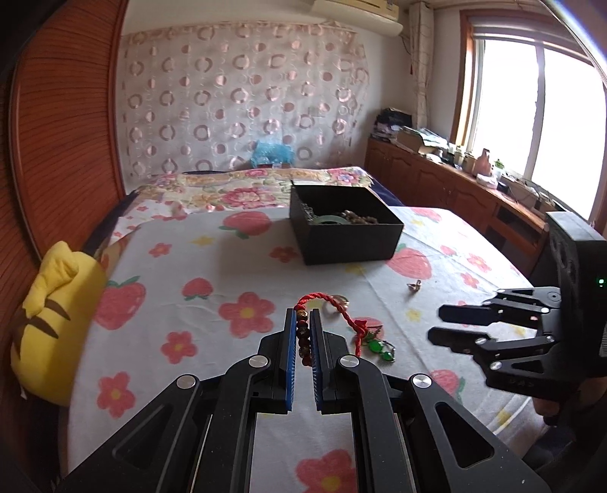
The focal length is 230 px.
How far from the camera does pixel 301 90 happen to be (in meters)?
1.703

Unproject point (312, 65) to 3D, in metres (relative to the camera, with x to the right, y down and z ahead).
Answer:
(0.079, -1.724, 1.560)

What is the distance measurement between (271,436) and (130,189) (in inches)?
96.10

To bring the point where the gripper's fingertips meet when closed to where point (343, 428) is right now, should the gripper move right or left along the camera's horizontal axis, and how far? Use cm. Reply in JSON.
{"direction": "right", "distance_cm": 3.1}

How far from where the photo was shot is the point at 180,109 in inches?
59.12

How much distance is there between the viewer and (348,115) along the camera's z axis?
1.914m

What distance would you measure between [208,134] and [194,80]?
54.1 cm

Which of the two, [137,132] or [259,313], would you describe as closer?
[259,313]

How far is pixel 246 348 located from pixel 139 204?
1.032 m

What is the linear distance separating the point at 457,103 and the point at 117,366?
2430 mm

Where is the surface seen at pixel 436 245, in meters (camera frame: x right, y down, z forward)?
(0.232, -0.021, 0.359)

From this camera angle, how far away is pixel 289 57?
4.856 feet

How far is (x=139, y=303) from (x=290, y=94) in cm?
213.1

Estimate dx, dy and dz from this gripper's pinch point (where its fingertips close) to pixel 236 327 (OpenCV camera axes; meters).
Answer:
(-0.062, 0.031, 0.076)

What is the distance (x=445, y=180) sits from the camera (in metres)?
1.356

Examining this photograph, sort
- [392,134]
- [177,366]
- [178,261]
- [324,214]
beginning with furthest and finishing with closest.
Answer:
[392,134], [324,214], [178,261], [177,366]

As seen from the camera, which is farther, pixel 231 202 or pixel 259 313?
pixel 231 202

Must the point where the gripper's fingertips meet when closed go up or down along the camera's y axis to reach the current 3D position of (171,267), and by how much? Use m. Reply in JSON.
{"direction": "up", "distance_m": 0.023}

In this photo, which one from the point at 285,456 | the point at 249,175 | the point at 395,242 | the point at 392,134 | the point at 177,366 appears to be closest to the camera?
the point at 285,456

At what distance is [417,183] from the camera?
1639mm

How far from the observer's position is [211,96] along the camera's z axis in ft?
5.006

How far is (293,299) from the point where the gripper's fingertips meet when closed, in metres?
0.112

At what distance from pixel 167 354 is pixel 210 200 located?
1030 mm

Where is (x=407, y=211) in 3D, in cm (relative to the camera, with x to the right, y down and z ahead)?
(22.3, -9.9, 45.8)

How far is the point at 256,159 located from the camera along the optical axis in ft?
6.412

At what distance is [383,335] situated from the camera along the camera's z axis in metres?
0.212

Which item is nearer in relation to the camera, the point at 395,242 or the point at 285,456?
the point at 285,456
